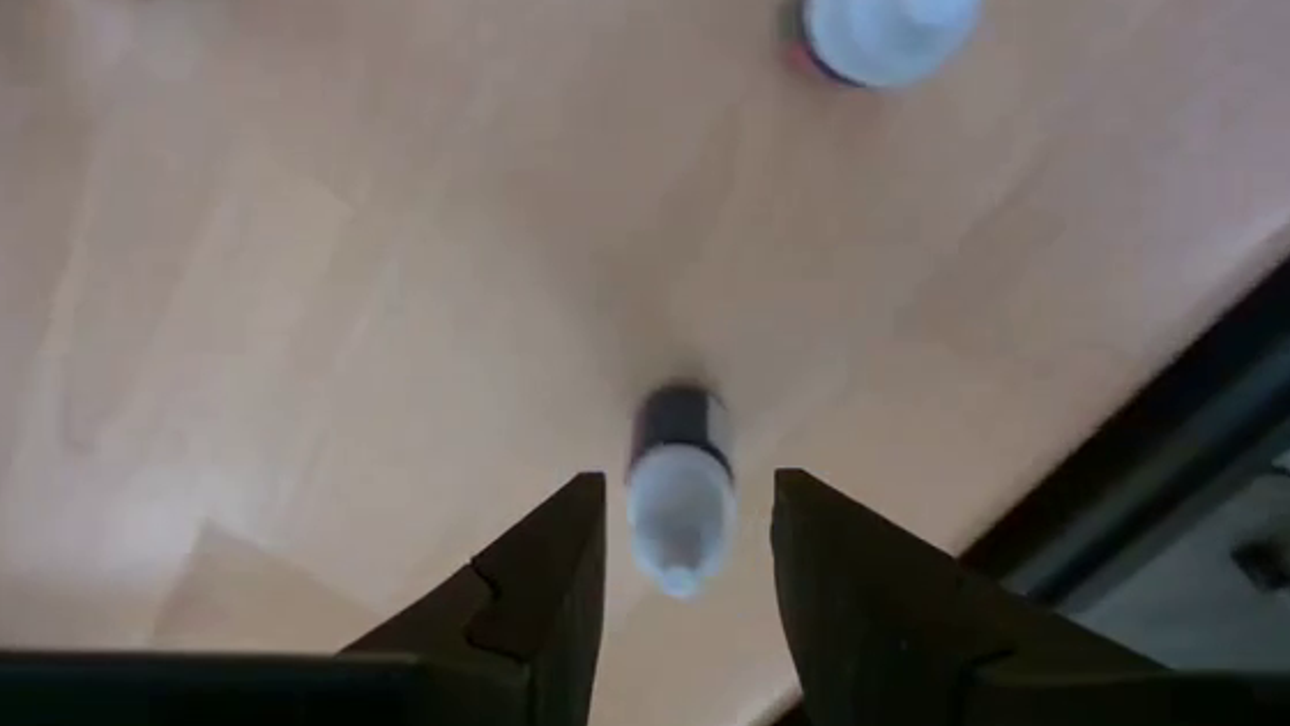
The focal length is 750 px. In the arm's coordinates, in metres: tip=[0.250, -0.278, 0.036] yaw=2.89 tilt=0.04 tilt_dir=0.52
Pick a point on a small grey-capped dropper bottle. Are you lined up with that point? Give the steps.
Small grey-capped dropper bottle: at (678, 480)
Where the gripper would land: (660, 452)
Error right in the picture ≈ 0.003 m
Error up in the picture ≈ -0.003 m
Picture right, in the arm's axes = (cos(yaw), sin(yaw)) = (cos(2.89), sin(2.89)) = (-0.969, 0.249)
Picture up, in the arm's axes = (-sin(yaw), cos(yaw)) = (-0.249, -0.969)
Move = error right × picture right + error up × picture up = 0.003 × (-0.969, 0.249) + (-0.003) × (-0.249, -0.969) = (-0.002, 0.004) m
Goal = tip + move = (0.250, -0.278) + (-0.002, 0.004) = (0.248, -0.274) m
Distance to move = √((-0.002)² + 0.004²) = 0.004 m
Lined up (within 0.02 m)? 0.004 < 0.02, so yes
